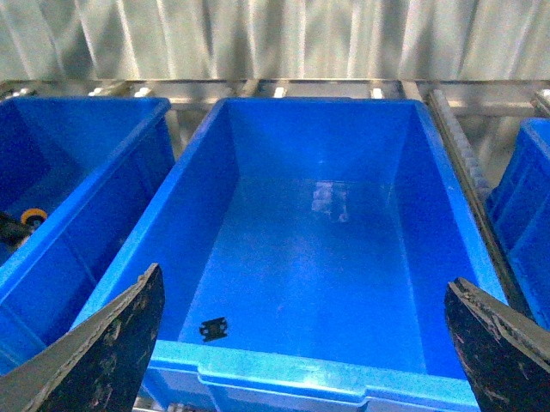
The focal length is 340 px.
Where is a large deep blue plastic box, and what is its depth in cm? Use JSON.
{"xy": [310, 221], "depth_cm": 63.0}
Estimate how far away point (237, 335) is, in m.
0.45
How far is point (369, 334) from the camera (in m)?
0.45
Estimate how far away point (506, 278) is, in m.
0.48
